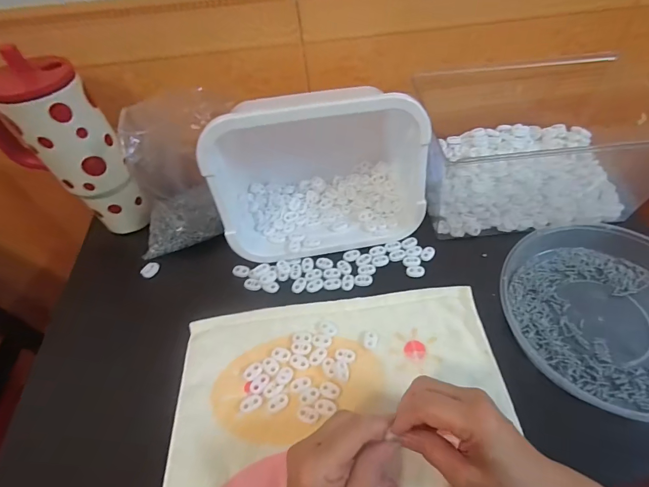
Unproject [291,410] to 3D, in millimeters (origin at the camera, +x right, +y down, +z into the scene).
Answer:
(-32, 169, 364)

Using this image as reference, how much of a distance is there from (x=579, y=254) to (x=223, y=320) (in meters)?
0.457

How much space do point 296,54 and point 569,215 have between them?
427 mm

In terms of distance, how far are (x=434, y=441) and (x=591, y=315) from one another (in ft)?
0.872

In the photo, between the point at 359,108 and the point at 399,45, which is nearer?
the point at 359,108

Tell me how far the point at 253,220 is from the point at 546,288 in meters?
0.389

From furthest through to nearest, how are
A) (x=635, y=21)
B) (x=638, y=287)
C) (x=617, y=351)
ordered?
(x=635, y=21)
(x=638, y=287)
(x=617, y=351)

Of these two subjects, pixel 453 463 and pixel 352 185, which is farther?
pixel 352 185

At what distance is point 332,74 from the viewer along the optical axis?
52.9 centimetres

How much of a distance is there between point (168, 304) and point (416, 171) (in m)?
0.483

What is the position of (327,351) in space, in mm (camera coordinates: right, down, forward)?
(4, 120, 399)

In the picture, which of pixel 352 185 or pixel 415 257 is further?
pixel 352 185

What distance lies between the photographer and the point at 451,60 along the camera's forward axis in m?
0.520

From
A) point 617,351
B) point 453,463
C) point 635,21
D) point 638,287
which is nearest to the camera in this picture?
point 453,463

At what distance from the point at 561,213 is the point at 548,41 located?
245 millimetres

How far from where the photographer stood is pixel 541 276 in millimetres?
431

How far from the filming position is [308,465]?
250mm

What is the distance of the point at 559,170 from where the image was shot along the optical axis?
1.707 feet

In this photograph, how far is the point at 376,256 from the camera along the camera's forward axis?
1.581ft

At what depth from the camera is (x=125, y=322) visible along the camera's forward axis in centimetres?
61.3

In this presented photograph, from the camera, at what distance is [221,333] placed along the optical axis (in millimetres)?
434

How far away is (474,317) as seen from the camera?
406mm

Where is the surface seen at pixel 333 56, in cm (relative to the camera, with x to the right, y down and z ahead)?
(1.5, -25.4, 51.4)
